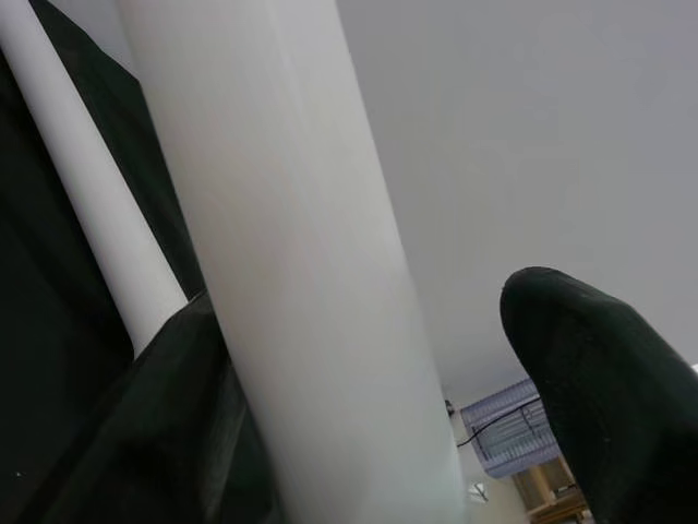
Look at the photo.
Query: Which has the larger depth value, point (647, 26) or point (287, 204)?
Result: point (647, 26)
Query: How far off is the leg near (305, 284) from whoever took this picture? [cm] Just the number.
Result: 6.4
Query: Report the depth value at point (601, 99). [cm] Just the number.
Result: 48.6
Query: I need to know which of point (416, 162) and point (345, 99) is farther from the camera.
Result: point (416, 162)
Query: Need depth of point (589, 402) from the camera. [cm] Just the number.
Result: 6.8
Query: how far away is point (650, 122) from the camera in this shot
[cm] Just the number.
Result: 51.3
